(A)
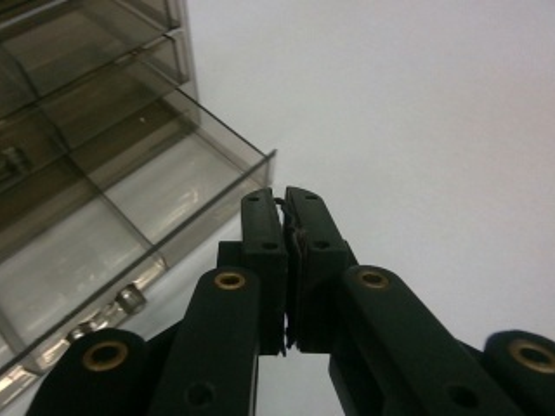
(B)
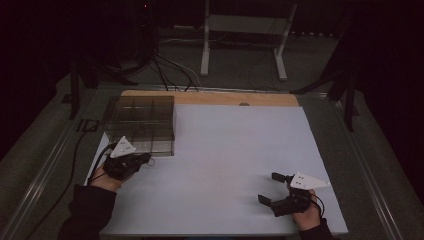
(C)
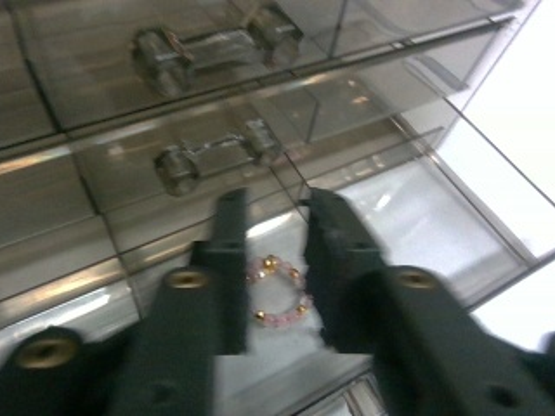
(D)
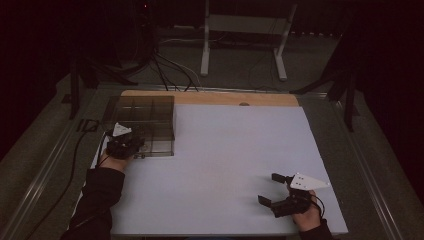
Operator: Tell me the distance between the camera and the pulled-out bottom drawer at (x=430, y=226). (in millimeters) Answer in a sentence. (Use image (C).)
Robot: The camera sees the pulled-out bottom drawer at (x=430, y=226) at a depth of 167 mm.
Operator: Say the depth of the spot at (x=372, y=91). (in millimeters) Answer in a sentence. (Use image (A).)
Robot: Looking through the camera, the spot at (x=372, y=91) is about 275 mm away.
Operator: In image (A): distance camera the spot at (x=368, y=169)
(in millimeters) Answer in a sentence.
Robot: The distance from the camera to the spot at (x=368, y=169) is 235 mm.
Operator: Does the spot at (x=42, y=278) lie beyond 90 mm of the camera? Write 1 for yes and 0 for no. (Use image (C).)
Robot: 1
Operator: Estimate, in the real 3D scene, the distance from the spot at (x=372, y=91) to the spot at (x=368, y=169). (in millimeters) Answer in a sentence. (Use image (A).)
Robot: The direct distance between the spot at (x=372, y=91) and the spot at (x=368, y=169) works out to 73 mm.
